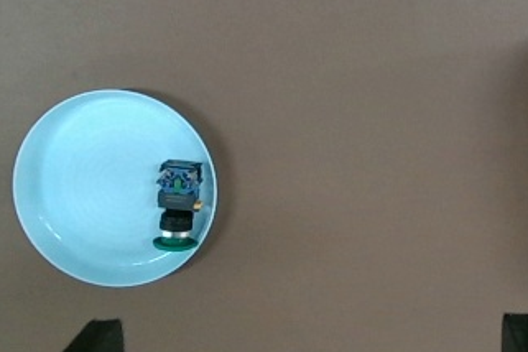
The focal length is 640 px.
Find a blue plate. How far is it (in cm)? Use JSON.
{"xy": [91, 160], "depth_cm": 59.5}
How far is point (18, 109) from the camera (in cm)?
59.0
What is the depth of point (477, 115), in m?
0.601
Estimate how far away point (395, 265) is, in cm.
61.6
